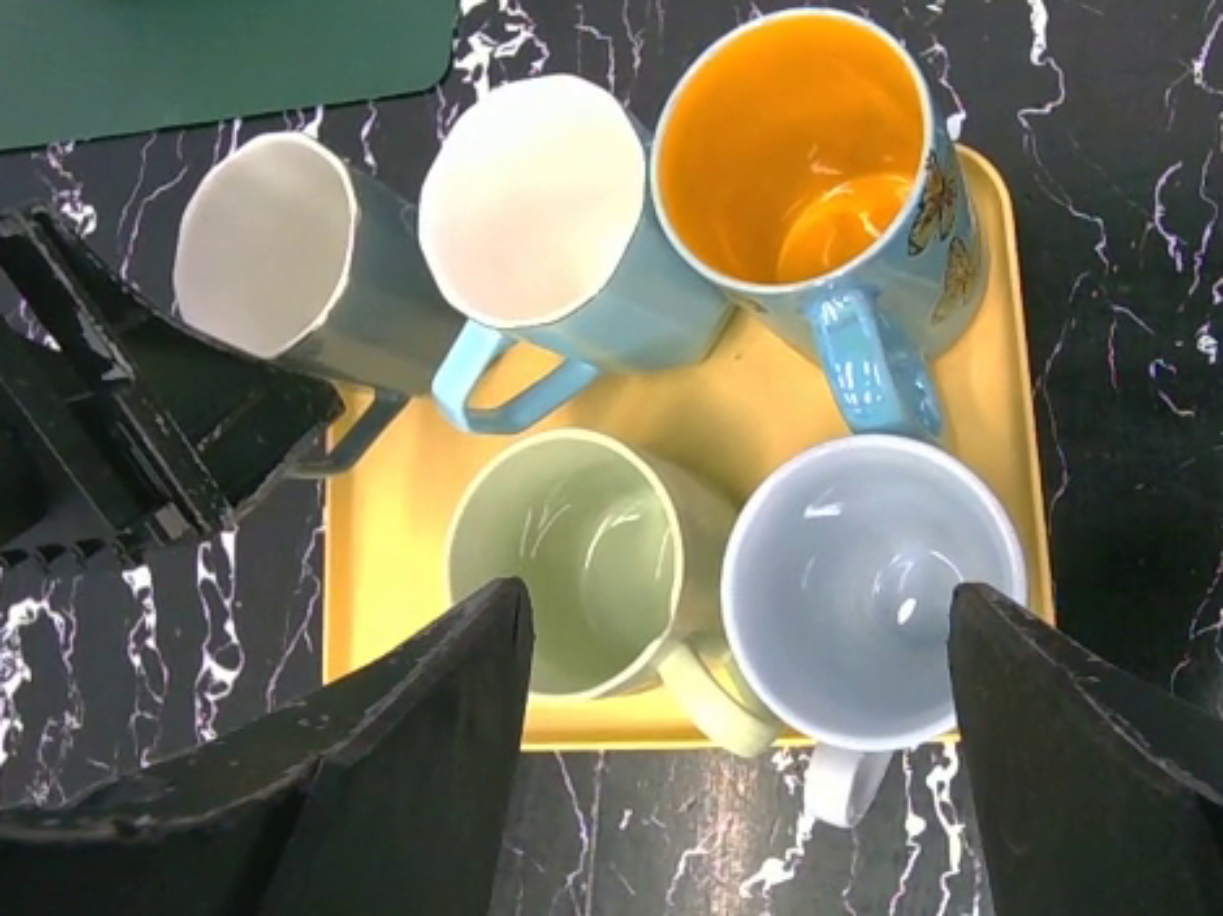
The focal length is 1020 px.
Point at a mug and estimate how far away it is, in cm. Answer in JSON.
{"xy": [805, 165], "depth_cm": 36.7}
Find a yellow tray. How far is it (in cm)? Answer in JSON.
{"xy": [758, 399], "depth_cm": 40.3}
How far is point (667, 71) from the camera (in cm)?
44.3
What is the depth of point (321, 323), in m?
0.326
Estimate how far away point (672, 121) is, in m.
0.300
